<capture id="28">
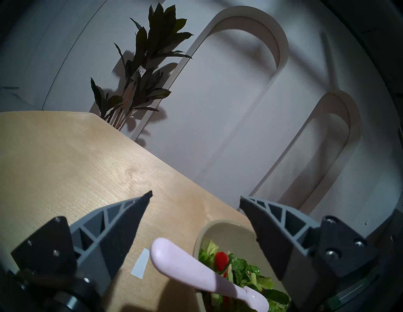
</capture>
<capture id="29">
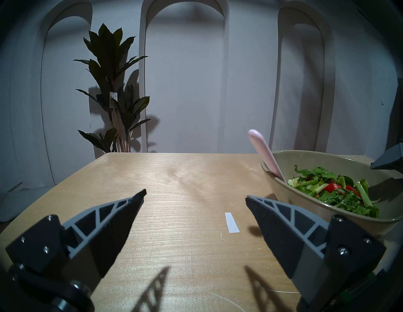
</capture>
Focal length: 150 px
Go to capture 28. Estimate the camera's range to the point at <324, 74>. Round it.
1.4 m.
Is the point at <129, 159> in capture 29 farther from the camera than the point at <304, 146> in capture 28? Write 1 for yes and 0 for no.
0
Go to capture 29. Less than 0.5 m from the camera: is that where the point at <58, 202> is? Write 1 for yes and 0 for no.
1
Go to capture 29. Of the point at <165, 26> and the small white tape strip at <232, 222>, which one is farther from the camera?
The point at <165, 26>.
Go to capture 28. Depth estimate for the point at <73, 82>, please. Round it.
1.6 m.
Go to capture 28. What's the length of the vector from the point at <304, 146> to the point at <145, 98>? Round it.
1.9 m.
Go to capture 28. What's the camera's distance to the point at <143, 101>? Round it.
1.3 m.
